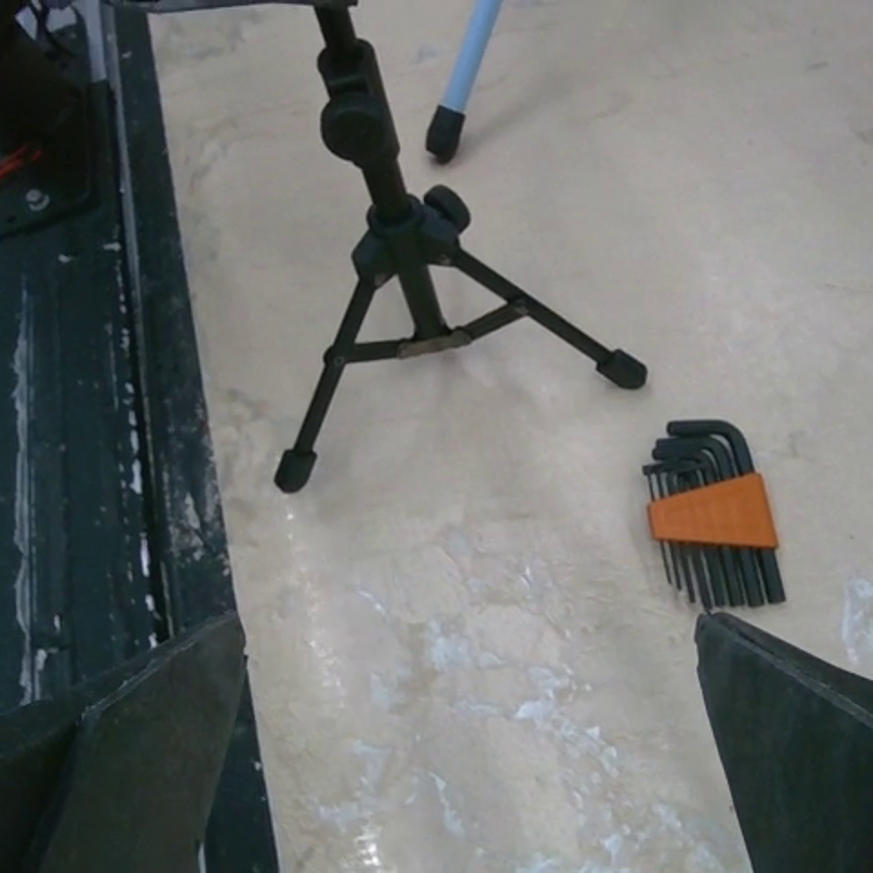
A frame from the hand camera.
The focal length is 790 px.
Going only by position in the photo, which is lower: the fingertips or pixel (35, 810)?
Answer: pixel (35, 810)
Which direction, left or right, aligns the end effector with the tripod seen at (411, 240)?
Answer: left
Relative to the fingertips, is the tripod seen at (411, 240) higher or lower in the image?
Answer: higher
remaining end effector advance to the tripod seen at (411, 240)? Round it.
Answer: 7 in
